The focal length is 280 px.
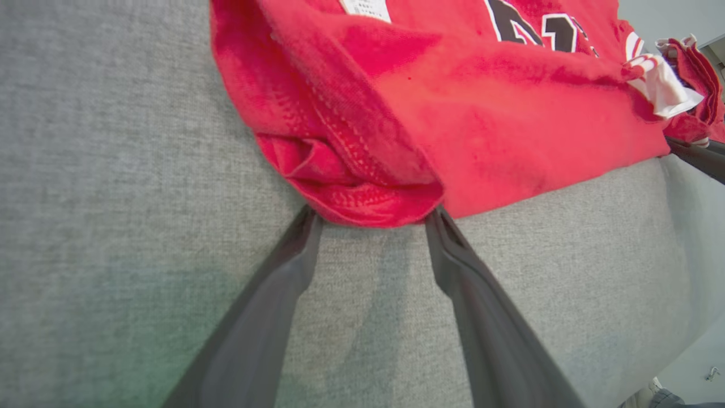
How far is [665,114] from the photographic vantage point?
223 mm

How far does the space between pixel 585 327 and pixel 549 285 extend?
47mm

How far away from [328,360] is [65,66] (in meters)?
0.121

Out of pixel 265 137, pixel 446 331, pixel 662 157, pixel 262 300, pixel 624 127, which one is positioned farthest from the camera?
pixel 662 157

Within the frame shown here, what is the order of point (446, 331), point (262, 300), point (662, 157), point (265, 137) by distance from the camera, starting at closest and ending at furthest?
point (262, 300) → point (265, 137) → point (446, 331) → point (662, 157)

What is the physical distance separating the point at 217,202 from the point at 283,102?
1.45 inches

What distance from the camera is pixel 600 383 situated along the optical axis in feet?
0.546

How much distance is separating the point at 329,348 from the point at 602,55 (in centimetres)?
32.6

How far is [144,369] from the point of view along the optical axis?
0.233ft

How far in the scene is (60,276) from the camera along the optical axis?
6.6 centimetres

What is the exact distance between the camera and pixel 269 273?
0.234 ft

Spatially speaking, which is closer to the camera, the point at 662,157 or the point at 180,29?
the point at 180,29

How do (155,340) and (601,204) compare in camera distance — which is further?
(601,204)

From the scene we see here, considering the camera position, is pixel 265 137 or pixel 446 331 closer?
pixel 265 137

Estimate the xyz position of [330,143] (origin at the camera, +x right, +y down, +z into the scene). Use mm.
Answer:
(-10, -16, 86)

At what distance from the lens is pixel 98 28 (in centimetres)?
7.8

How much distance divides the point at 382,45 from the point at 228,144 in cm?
6.8

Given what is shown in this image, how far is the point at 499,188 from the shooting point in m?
0.130

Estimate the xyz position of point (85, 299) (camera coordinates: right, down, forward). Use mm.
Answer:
(-73, 28, 68)

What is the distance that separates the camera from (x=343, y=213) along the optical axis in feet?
0.293

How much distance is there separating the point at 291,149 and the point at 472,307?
0.070 meters

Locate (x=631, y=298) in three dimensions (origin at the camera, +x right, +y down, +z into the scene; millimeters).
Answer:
(194, 77, 190)

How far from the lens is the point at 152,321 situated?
0.073 metres
